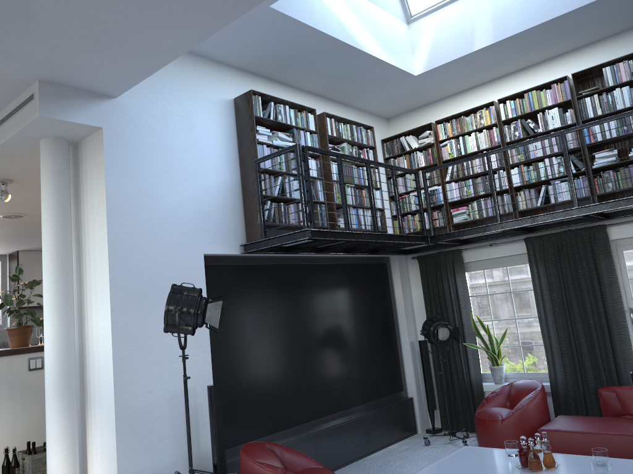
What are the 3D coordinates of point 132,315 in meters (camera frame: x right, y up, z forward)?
(-1.55, -0.85, 4.61)

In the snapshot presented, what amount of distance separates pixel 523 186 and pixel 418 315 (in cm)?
236

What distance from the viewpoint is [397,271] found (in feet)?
25.6

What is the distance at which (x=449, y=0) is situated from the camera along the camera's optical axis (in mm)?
6569

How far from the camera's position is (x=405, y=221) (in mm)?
7753

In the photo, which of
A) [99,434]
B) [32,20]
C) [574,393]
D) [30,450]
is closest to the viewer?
[32,20]

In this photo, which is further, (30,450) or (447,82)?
(447,82)

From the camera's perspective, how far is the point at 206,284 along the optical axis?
5380 mm

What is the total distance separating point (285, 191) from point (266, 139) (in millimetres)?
590

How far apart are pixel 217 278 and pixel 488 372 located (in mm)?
3977

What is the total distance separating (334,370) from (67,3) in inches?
188

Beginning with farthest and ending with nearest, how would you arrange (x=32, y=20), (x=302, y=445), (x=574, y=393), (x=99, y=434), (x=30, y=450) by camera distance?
(x=574, y=393) → (x=302, y=445) → (x=30, y=450) → (x=99, y=434) → (x=32, y=20)

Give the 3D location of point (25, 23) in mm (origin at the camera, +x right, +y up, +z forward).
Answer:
(-1918, 1267, 3612)

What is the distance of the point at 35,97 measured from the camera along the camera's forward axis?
4421 millimetres

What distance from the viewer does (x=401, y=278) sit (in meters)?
7.78

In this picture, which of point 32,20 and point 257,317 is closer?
point 32,20

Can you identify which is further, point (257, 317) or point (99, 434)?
point (257, 317)

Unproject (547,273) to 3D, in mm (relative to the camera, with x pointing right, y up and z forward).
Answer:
(2762, -695, 6553)

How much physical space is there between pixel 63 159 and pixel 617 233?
230 inches

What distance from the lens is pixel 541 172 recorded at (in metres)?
6.54

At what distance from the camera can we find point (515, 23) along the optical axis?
238 inches

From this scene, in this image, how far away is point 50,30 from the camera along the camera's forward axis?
12.2ft

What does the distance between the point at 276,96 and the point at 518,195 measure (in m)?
3.18
